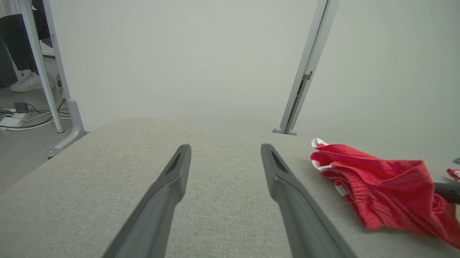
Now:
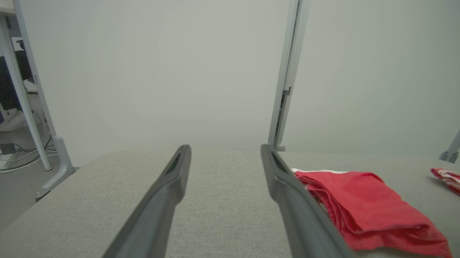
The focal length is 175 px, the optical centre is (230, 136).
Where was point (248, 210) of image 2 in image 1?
[262, 184]
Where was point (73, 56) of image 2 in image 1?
[92, 16]
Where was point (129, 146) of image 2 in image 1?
[141, 116]
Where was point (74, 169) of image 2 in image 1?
[86, 132]
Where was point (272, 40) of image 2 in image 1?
[299, 19]
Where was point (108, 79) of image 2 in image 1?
[125, 45]
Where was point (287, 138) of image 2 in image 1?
[299, 125]
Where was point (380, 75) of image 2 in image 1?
[407, 70]
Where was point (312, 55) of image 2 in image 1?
[340, 40]
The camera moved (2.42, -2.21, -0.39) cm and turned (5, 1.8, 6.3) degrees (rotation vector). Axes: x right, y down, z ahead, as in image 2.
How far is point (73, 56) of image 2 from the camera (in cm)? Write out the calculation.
In image 1: (92, 16)
Lens distortion: too large to triangulate
Depth ≈ 64.5 cm
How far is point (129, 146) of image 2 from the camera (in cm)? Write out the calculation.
In image 1: (141, 116)
Lens distortion: small
Without the rotation = (141, 116) rotated by (-5, -1.8, -6.3) degrees = (133, 141)
Parallax in y = 141 - 146 = -5 px, too small to triangulate
Depth ≈ 79.8 cm
